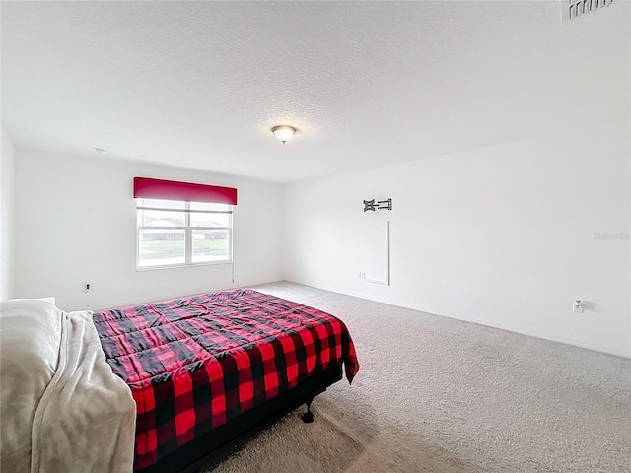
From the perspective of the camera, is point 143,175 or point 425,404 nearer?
point 425,404

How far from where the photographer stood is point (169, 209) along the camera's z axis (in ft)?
16.1

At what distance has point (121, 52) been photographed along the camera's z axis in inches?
67.9

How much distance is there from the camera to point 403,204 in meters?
4.52

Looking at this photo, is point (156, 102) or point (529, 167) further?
point (529, 167)

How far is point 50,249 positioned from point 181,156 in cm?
230

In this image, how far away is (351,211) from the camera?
5.29 metres

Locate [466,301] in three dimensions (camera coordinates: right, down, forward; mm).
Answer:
(2189, 934, 3836)

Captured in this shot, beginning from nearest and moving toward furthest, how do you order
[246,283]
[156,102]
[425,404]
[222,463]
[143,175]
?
[222,463] < [425,404] < [156,102] < [143,175] < [246,283]

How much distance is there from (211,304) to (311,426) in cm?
134

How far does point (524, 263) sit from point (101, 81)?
15.6 feet

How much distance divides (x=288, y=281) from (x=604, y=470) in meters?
5.59

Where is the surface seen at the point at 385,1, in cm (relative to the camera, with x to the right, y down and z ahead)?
(36, -120, 136)

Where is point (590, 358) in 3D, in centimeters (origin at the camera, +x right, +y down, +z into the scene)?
(281, 125, 272)

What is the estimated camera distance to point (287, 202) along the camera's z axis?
6.63 meters

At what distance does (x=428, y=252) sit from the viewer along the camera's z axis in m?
4.23

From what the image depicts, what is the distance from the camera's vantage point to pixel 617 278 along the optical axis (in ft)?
9.20

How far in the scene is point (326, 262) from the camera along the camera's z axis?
18.9 feet

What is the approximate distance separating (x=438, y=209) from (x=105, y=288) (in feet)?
17.8

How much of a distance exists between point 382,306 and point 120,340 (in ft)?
12.2

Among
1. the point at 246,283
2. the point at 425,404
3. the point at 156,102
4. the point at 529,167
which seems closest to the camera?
the point at 425,404

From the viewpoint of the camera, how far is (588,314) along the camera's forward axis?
2.95 m

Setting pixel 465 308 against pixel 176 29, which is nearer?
pixel 176 29
